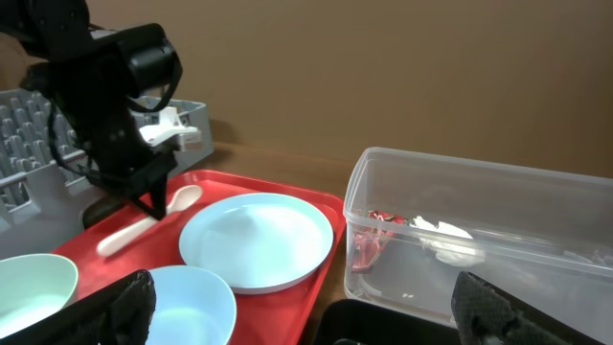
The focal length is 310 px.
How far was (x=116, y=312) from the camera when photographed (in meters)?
0.076

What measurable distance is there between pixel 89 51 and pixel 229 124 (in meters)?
0.429

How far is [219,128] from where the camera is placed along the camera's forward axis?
0.705 metres

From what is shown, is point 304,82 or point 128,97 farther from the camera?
point 304,82

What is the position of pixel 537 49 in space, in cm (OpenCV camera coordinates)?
(35.3, -18.4, 46.4)

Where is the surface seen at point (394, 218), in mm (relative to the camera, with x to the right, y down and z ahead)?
(123, 65, 424)

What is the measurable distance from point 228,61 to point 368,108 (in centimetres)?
29.9

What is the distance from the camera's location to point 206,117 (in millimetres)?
624

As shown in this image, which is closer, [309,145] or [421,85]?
[421,85]

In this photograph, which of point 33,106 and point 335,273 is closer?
point 335,273

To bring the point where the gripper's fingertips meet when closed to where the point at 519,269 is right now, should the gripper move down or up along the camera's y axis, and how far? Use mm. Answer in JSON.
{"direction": "down", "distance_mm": 43}

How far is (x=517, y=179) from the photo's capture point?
0.378m

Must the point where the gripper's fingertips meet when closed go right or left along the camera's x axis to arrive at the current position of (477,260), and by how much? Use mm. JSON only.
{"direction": "right", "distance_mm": 142}

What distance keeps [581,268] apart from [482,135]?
1.158 ft

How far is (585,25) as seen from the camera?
0.436m

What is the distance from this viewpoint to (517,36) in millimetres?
466

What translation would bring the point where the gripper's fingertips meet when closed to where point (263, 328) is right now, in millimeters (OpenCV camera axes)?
(-36, 109, 190)

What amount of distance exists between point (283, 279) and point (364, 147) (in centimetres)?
35.5

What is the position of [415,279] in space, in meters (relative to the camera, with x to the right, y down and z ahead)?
(0.102, 0.098, 0.283)

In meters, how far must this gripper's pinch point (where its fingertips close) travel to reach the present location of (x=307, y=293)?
0.242

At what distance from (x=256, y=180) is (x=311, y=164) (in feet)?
0.477

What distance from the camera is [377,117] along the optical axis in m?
0.583

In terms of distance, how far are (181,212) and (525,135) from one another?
56.4cm

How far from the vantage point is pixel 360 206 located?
36.5 cm

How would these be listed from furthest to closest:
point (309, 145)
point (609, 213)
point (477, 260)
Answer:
point (309, 145) > point (609, 213) > point (477, 260)

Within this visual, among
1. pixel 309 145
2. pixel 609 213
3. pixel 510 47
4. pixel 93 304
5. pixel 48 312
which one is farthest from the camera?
pixel 309 145

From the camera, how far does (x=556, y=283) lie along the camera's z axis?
239mm
